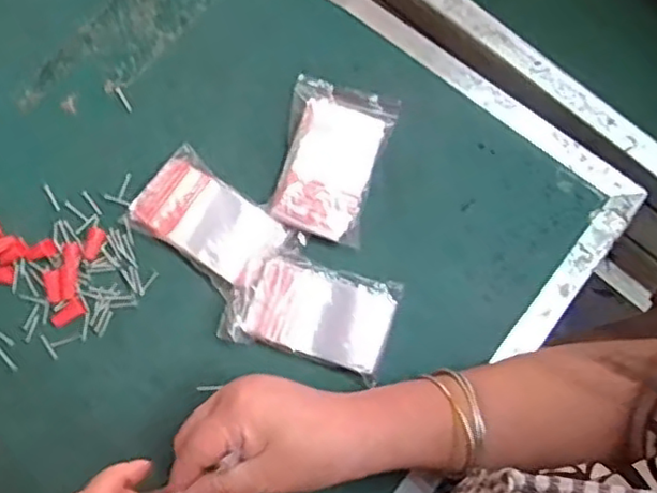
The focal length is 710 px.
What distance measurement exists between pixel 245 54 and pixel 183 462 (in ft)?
1.003

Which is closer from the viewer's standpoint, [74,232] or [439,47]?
[74,232]

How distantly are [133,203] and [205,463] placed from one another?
0.198 meters

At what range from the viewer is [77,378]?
1.593 ft

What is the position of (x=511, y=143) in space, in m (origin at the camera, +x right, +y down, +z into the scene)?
(0.135, -0.076, 0.533)

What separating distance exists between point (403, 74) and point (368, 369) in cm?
22.5

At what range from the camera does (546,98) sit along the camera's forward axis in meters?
0.537

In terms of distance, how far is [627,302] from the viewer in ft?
2.096

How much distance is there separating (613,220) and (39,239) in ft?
1.339

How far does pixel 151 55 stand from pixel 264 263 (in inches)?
7.45

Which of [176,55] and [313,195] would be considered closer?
[313,195]

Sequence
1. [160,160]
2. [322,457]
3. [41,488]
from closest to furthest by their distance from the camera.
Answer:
[322,457] < [41,488] < [160,160]

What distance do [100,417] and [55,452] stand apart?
1.46 inches

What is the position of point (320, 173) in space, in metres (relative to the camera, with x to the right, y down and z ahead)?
(-0.005, -0.051, 0.498)

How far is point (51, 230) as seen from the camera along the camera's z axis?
19.86 inches

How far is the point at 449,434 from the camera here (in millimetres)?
420

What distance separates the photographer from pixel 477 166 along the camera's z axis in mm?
529

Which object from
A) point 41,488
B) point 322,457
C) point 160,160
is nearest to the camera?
point 322,457

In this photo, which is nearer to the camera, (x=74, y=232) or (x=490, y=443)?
(x=490, y=443)

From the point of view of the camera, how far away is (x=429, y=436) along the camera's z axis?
16.45 inches

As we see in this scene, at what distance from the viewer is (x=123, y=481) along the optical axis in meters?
0.368

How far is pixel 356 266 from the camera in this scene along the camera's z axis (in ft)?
1.648

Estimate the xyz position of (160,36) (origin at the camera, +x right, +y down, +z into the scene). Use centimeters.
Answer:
(-13.0, -16.2, 54.6)
